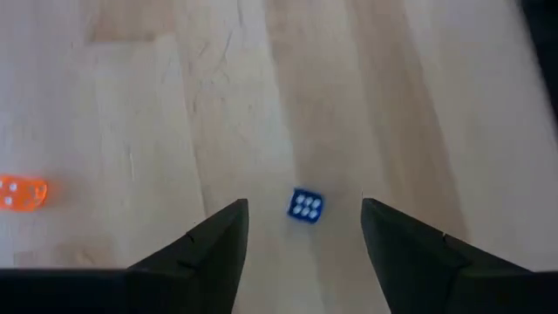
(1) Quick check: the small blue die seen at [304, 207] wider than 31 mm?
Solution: no
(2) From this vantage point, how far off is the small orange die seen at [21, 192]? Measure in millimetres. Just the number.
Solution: 128
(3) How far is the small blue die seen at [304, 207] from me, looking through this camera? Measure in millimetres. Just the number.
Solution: 135
